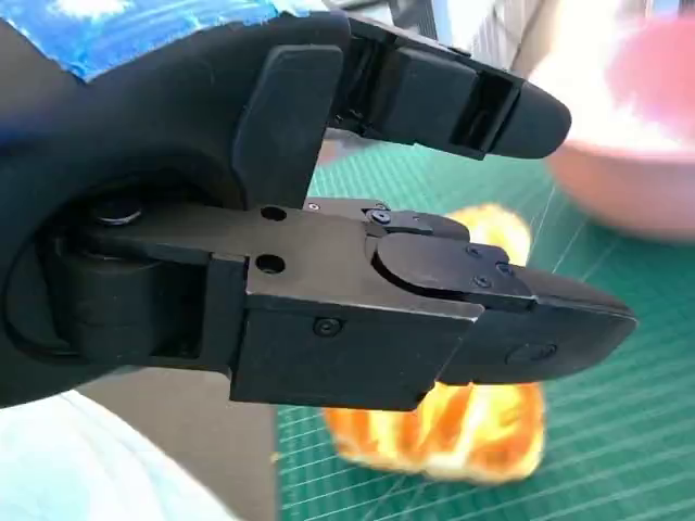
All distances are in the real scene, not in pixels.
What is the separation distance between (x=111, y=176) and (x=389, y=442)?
0.626 feet

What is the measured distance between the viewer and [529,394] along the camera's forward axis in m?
0.21

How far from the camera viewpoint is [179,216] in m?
0.06

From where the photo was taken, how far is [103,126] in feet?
0.17

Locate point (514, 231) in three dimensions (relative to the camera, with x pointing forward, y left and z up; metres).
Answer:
(0.277, -0.110, 0.021)

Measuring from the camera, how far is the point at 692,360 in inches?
8.39

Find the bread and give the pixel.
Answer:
(456,429)

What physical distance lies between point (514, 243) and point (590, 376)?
8.9cm

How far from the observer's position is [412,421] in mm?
208

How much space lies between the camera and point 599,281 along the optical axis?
0.863 ft

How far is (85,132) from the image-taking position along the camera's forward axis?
1.94 inches

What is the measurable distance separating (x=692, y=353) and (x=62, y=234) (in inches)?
10.72

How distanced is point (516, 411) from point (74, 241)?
0.663 feet

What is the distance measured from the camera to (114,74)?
49mm

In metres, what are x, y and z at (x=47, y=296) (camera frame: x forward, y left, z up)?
(0.058, 0.041, -0.005)
